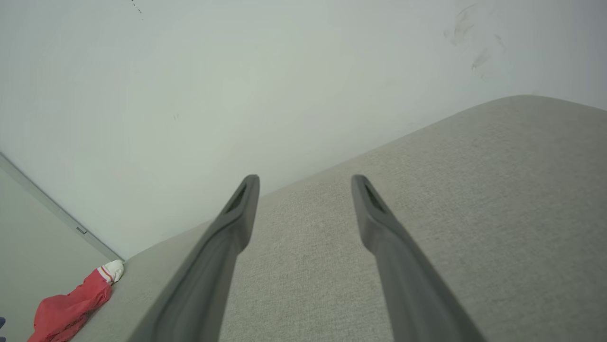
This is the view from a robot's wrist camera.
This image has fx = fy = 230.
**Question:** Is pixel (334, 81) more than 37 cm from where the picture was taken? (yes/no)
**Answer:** Yes

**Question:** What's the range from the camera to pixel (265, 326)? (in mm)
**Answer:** About 244 mm

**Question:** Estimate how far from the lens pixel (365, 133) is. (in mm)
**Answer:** About 631 mm

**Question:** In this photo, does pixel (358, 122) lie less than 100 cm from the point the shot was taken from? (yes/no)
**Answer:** Yes

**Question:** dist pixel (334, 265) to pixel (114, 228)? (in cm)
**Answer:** About 97.7 cm

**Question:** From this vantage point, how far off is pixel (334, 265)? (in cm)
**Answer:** About 26.5 cm

